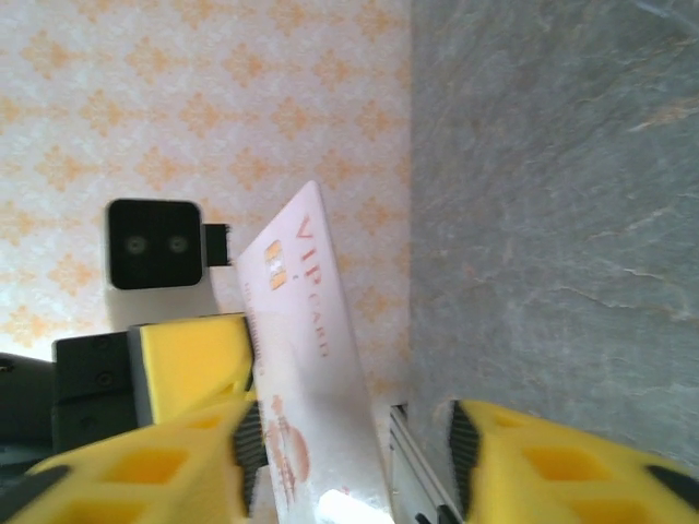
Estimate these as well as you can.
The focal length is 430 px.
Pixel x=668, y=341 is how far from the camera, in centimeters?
About 22.0 cm
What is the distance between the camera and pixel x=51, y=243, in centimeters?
About 56.9 cm
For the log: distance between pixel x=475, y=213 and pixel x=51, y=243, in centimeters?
About 54.8 cm
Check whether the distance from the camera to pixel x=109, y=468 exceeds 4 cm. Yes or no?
Yes
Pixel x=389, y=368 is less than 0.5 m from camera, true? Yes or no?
No
